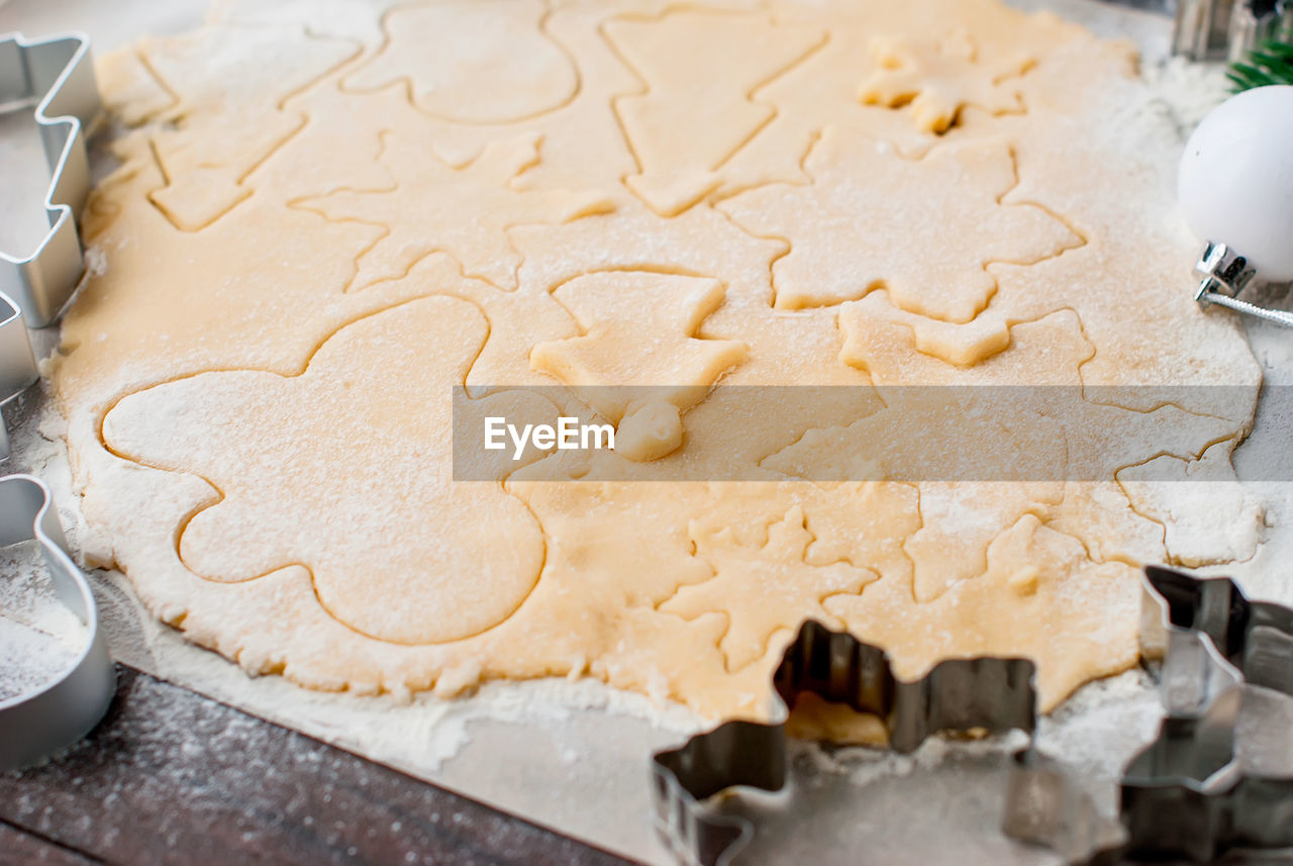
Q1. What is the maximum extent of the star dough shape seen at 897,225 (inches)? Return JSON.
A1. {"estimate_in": 3.1}

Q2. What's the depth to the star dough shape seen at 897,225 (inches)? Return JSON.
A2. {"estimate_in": 15.7}

